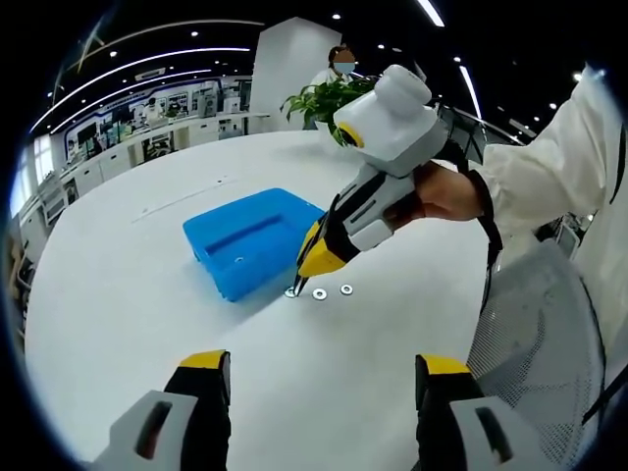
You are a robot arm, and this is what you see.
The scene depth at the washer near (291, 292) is 9 in.
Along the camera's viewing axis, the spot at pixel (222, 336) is 7 in out.
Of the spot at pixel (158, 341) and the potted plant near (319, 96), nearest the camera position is the spot at pixel (158, 341).
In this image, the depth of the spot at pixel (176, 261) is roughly 10 in.
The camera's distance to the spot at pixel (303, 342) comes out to 8 in.
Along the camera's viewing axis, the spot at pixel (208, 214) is 10 in out.
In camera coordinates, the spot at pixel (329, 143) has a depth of 27 in.
